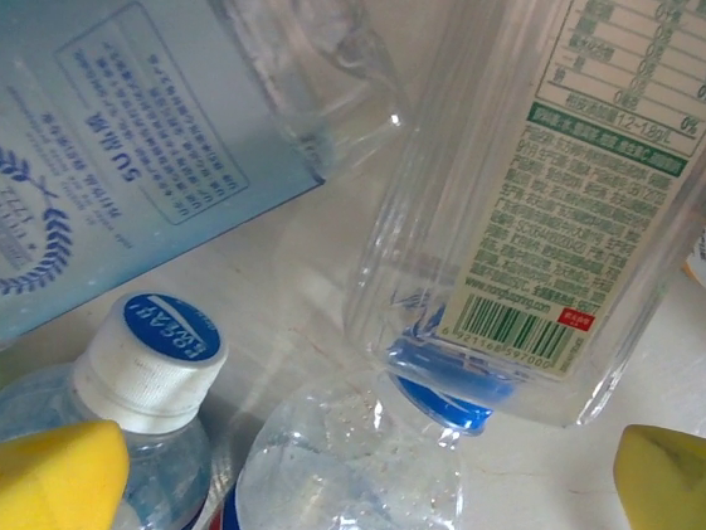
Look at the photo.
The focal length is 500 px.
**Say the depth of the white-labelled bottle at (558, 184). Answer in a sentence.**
The white-labelled bottle at (558, 184) is at a depth of 3.1in.

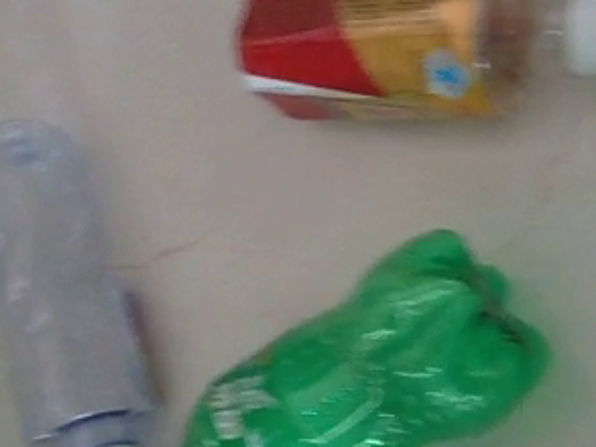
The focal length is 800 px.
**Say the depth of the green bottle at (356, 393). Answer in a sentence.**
The green bottle at (356, 393) is at a depth of 9.2in.

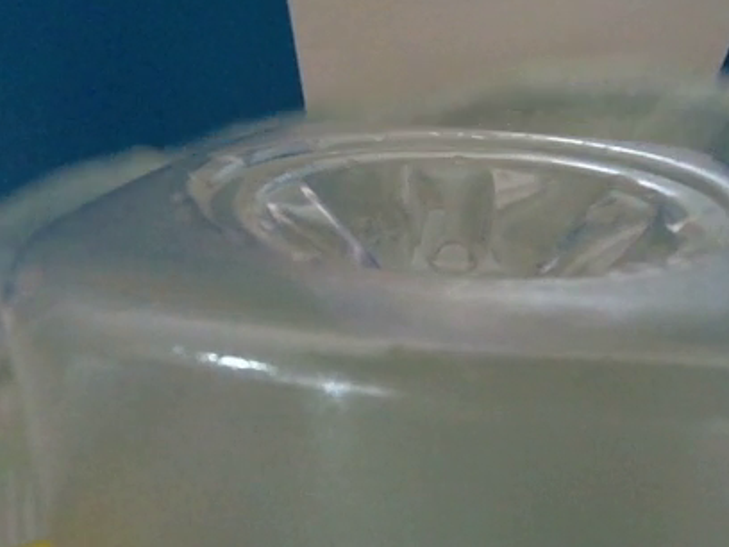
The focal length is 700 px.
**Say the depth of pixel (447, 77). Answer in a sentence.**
Pixel (447, 77) is at a depth of 8.1in.

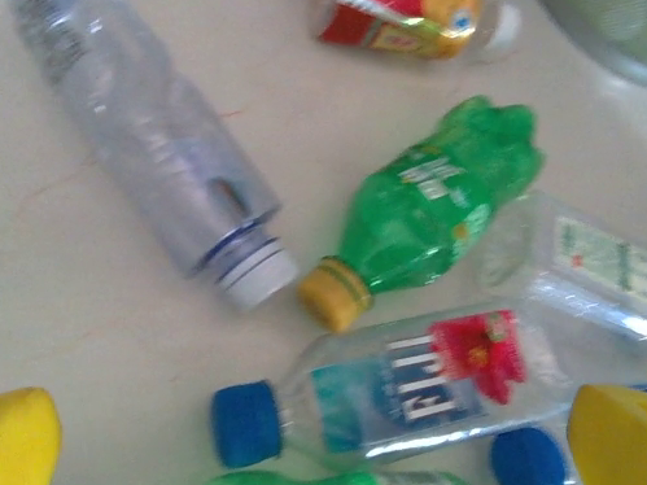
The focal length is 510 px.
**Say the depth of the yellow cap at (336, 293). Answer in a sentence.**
The yellow cap at (336, 293) is at a depth of 8.8in.

